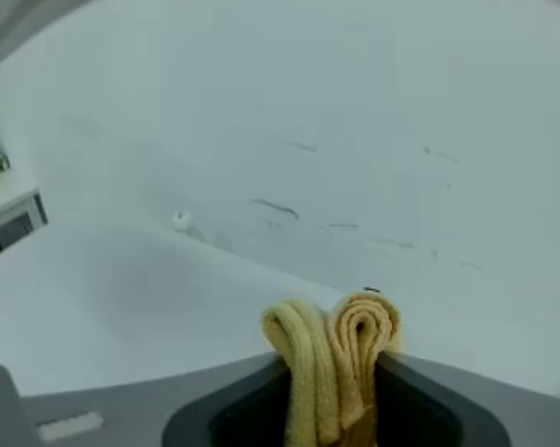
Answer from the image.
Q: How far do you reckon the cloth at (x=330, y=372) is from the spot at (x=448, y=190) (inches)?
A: 10.1 in
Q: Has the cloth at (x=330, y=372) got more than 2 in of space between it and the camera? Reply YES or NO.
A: YES
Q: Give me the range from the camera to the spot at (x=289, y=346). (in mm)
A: 90 mm
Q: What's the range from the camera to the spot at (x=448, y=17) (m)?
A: 0.169 m
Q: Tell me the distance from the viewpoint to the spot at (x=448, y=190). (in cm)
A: 24.0 cm
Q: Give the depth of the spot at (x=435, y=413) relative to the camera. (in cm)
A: 5.1 cm
